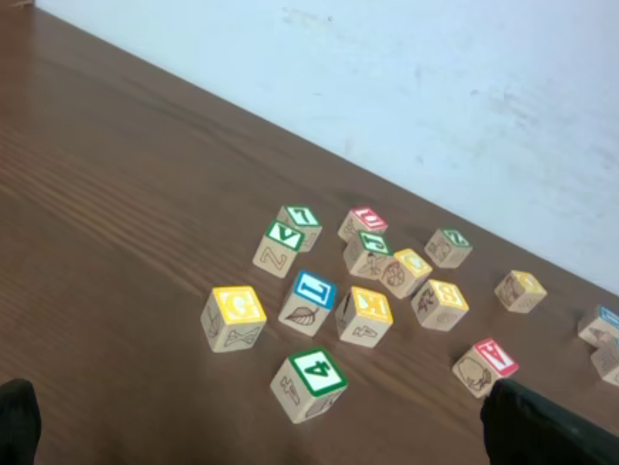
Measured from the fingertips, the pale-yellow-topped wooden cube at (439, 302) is 32.3 cm away.
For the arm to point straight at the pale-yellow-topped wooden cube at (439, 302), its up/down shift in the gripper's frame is 13.9 cm down.
